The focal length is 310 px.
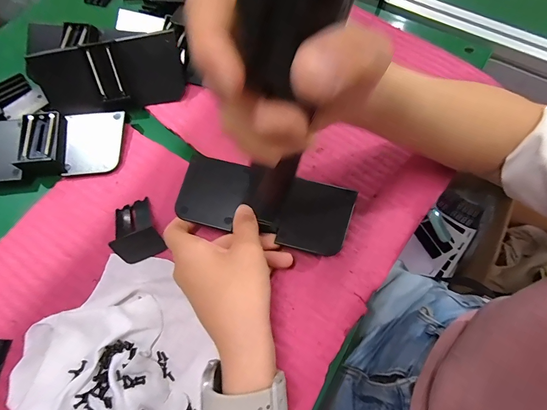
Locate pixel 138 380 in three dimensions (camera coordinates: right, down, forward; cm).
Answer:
(-10.7, 14.0, 24.8)

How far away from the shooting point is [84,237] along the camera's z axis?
303 millimetres

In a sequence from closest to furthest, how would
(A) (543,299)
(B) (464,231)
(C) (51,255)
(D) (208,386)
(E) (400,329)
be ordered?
(D) (208,386)
(A) (543,299)
(C) (51,255)
(E) (400,329)
(B) (464,231)

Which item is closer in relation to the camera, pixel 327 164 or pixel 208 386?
pixel 208 386

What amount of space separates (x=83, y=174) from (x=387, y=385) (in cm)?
40.5

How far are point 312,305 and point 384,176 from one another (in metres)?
0.149

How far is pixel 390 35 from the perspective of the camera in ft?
1.337

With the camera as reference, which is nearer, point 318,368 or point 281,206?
point 318,368

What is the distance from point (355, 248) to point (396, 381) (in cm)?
18.4

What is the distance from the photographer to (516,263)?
909mm

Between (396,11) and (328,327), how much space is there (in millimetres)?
428

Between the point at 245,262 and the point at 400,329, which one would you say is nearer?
the point at 245,262

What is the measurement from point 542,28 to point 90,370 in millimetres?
1727

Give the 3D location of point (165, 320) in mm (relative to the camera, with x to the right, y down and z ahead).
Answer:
(-93, 99, 267)

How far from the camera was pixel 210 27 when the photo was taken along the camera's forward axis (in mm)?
113

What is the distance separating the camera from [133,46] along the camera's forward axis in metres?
0.338

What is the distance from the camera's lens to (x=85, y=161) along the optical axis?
326 mm

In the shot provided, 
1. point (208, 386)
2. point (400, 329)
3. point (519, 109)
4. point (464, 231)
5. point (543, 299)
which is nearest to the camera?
point (208, 386)

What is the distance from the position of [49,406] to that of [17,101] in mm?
337

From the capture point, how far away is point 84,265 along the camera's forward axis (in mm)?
291

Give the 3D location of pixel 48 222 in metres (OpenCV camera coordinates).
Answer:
(-0.223, 0.018, 0.309)

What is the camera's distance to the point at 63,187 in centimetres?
32.2

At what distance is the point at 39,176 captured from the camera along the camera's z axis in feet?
1.081
